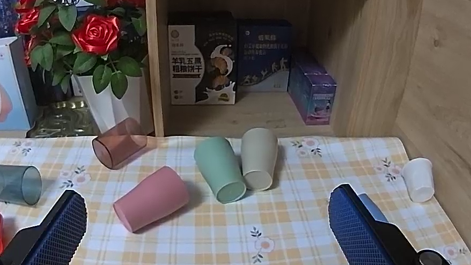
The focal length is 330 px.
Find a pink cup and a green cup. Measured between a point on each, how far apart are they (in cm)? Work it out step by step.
Pink cup: pixel (163, 191), depth ≈ 48.7 cm
Green cup: pixel (216, 160), depth ≈ 55.4 cm
Difference in the image plane ≈ 9.1 cm
Depth difference = 55.4 - 48.7 = 6.7 cm
Straight-line distance = √(difference in the image plane² + depth difference²) = √(9.1² + 6.7²) = 11.3 cm
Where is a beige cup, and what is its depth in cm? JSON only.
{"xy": [258, 148], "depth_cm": 58.3}
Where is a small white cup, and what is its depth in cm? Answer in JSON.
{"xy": [417, 175], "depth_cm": 51.5}
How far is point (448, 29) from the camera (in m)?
0.482
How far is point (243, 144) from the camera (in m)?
0.604
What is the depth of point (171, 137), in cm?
69.9
